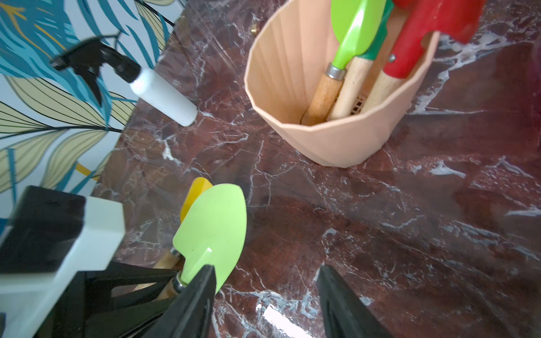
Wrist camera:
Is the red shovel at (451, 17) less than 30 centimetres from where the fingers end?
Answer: Yes.
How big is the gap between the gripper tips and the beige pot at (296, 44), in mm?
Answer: 207 millimetres.
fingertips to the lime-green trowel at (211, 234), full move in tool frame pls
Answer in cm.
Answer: 5.1 centimetres left / 4.3 centimetres down / 6.8 centimetres forward.
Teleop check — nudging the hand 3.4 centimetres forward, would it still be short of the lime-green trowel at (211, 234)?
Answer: Yes.
